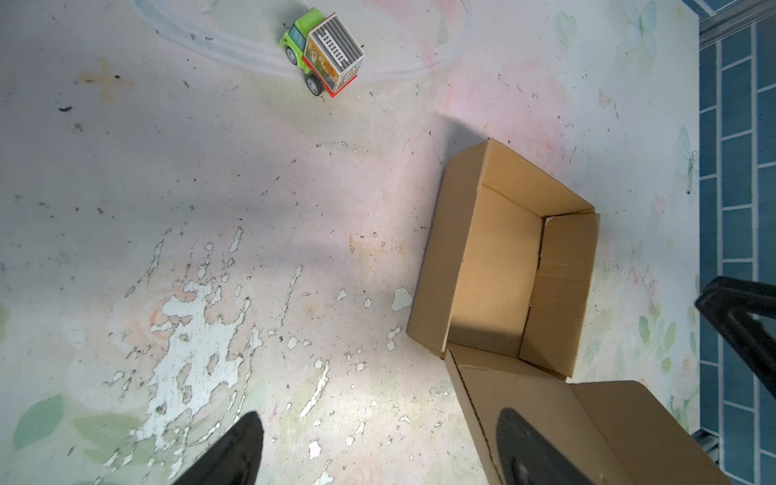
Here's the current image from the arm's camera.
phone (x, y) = not found
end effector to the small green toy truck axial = 15.0 cm
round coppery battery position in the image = not found
